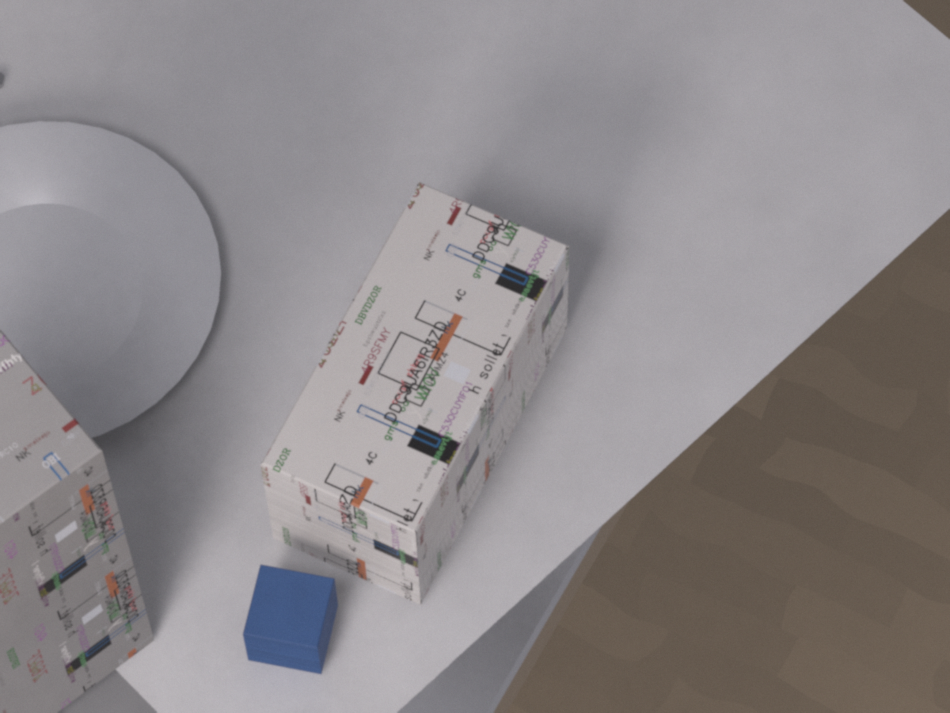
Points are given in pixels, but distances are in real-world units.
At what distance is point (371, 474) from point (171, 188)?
0.598 ft

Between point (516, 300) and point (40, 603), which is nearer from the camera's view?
point (40, 603)

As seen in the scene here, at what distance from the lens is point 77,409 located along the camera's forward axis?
1297mm

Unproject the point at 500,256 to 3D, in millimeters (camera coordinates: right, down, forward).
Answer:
(10, -38, 1256)

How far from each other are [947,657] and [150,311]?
105.7 cm

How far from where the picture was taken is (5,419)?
43.79 inches

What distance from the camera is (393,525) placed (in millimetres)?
1212

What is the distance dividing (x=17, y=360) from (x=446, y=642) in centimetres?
23.0

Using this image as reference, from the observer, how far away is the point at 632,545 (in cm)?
229.0

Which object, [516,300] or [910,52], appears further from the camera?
[910,52]

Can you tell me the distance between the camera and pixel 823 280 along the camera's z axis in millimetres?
1331

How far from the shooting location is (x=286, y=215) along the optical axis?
134.6cm

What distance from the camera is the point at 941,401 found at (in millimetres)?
2335

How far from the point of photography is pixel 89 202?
1.343m

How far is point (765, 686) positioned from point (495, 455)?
990 millimetres

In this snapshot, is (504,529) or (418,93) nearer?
(504,529)

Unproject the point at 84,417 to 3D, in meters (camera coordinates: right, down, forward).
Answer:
(-0.151, 0.024, 1.295)

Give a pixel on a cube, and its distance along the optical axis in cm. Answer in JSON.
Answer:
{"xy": [290, 619], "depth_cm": 124.1}
